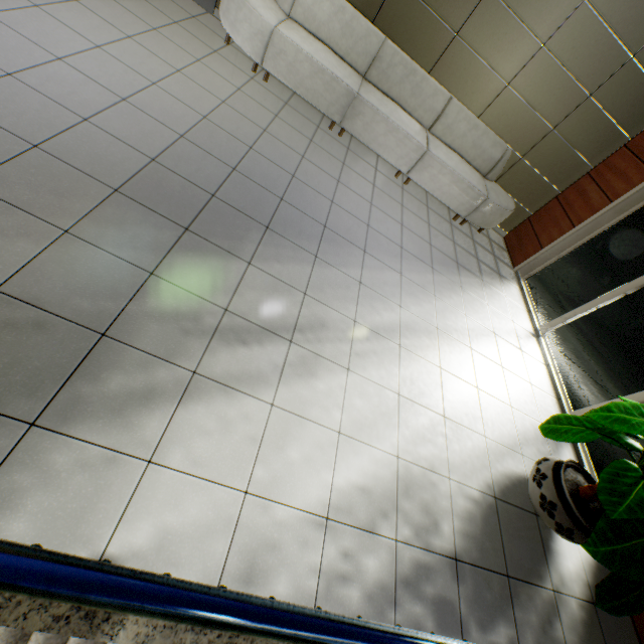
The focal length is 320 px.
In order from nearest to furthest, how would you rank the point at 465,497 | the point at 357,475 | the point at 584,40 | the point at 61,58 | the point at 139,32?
the point at 357,475 < the point at 465,497 < the point at 61,58 < the point at 139,32 < the point at 584,40

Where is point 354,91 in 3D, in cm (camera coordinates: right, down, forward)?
(42, -300, 418)

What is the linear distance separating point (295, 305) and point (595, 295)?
4.31 m

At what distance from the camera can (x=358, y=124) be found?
443 cm

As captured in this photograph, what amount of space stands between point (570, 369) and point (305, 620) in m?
4.78

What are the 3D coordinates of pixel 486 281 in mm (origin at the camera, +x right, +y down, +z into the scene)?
(2415, -598, 4727)

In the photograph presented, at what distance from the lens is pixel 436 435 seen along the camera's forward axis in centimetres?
260

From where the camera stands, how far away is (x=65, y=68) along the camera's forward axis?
2545 millimetres

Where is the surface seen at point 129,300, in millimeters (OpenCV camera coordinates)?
(-1119, -126, 1870)

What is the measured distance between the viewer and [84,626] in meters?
1.18

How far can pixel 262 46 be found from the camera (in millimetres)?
3992

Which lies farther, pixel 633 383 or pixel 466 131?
pixel 466 131

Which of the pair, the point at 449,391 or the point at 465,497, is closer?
the point at 465,497

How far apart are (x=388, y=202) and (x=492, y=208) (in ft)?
6.19

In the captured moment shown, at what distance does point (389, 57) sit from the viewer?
440cm

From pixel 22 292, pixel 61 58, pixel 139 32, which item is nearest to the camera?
pixel 22 292

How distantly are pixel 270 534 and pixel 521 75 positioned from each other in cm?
608

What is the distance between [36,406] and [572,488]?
3576 millimetres

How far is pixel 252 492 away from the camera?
1688 mm

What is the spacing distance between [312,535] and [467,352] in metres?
2.51

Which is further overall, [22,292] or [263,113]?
[263,113]

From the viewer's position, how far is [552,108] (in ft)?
15.2

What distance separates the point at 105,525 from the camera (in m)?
1.34
